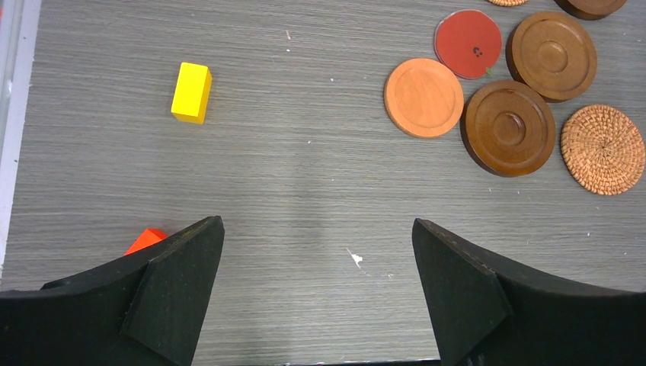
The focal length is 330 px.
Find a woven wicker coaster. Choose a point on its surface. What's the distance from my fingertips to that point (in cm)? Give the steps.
Where the fingertips would meet: pixel (315, 224), depth ≈ 14.9 cm
Woven wicker coaster: pixel (602, 142), depth ≈ 38.0 cm
Ahead = object depth - fingertip depth = 38.0 - 14.9 = 23.1 cm
Right of the fingertips ≈ 32.9 cm
Down from the fingertips ≈ -6.6 cm
Straight-line distance = sqrt(ahead^2 + right^2 + down^2) = sqrt(23.1^2 + 32.9^2 + (-6.6)^2) = 40.7 cm
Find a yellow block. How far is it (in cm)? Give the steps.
Location: (191, 91)
Opposite edges: (186, 121), (197, 65)
Size in pixels = sqrt((197 - 186)^2 + (121 - 65)^2) = 57 px
True size ≈ 5.4 cm
Depth = focal length * true size / size in pixels = 330 * 5.4 / 57 = 31.3 cm
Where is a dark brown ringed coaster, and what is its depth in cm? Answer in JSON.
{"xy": [507, 129], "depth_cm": 36.5}
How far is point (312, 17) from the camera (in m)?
0.36
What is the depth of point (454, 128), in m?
0.36
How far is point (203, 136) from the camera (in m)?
0.33
